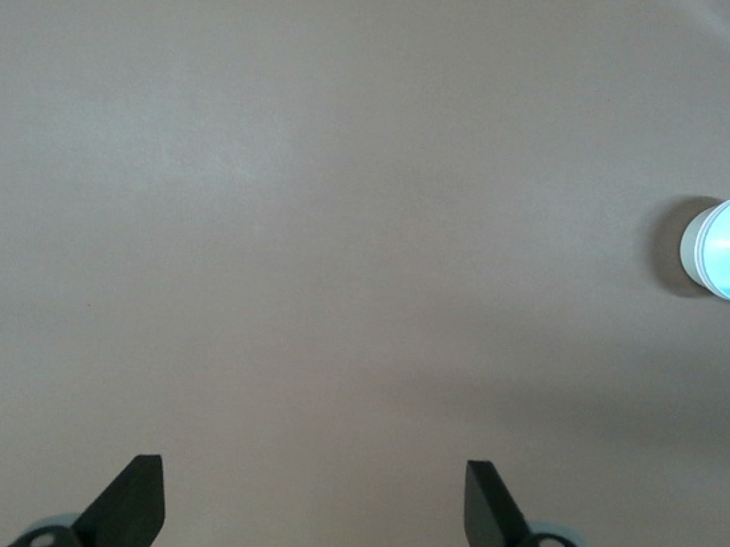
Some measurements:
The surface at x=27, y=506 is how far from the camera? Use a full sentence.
Seen from the camera, the surface at x=27, y=506 lies at a depth of 628 mm.
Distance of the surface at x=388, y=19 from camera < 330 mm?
No
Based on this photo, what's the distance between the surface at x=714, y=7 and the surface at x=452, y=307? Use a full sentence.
A string stretched from the surface at x=714, y=7 to the surface at x=452, y=307 would measure 450 mm.
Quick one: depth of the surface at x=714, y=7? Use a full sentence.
The depth of the surface at x=714, y=7 is 606 mm.
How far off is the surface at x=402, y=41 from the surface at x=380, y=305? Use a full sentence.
Taking depth into account, the surface at x=380, y=305 and the surface at x=402, y=41 are 305 mm apart.
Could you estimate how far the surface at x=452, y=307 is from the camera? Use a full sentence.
From the viewpoint of this photo, the surface at x=452, y=307 is 625 mm away.
